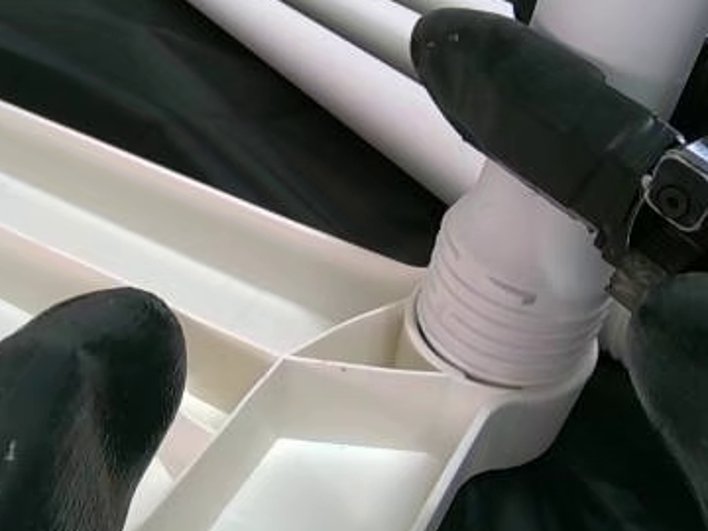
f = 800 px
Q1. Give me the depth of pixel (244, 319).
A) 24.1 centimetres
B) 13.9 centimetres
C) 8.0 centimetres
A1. A) 24.1 centimetres

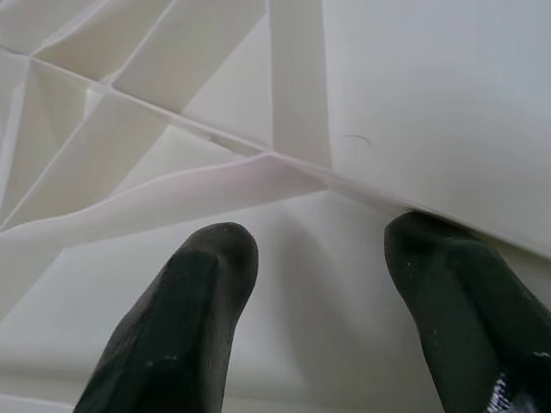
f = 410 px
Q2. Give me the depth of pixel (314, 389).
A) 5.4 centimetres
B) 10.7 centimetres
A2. B) 10.7 centimetres

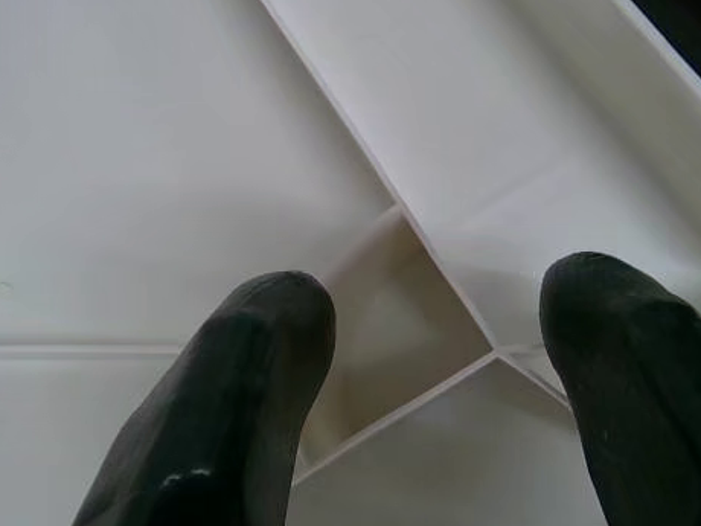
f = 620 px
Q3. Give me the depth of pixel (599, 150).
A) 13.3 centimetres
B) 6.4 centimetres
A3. A) 13.3 centimetres

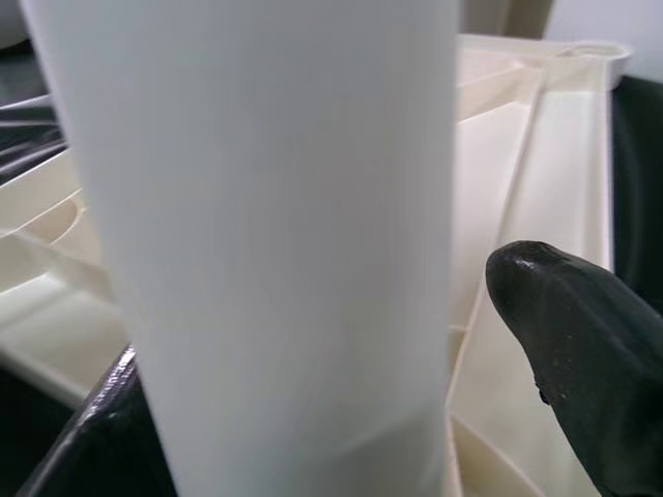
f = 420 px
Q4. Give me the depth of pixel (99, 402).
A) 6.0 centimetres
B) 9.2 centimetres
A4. A) 6.0 centimetres

